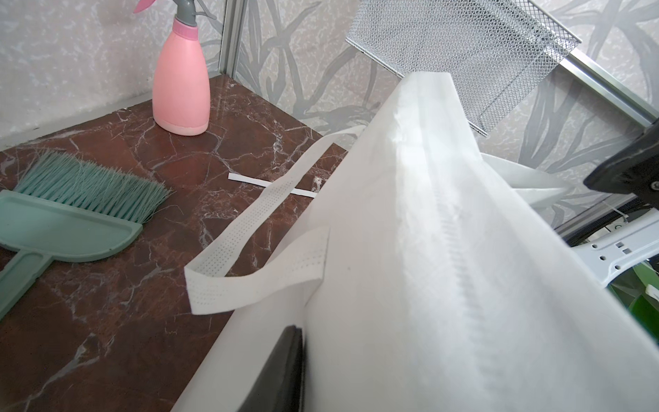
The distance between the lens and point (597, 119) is 21 inches.
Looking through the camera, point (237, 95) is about 22 inches away.
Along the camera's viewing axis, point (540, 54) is 18 inches out.
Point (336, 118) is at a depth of 26 inches.
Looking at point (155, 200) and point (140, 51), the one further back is point (140, 51).
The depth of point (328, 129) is 27 inches.
